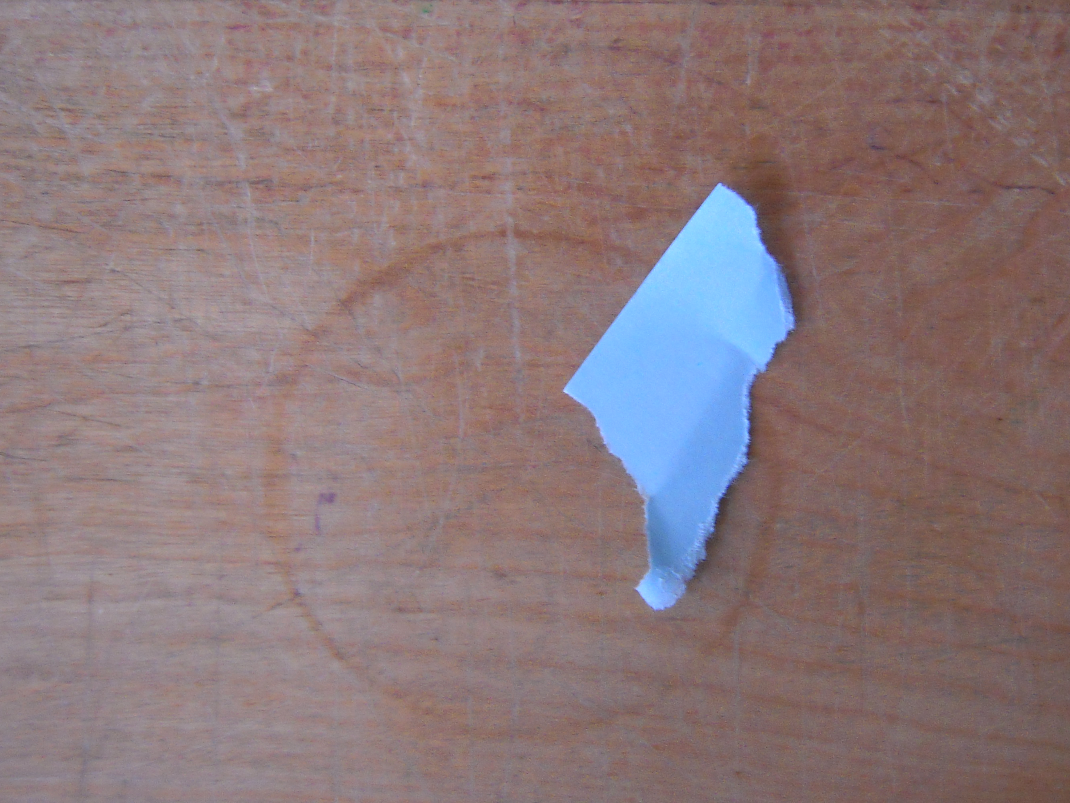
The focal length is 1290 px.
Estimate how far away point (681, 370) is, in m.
0.203
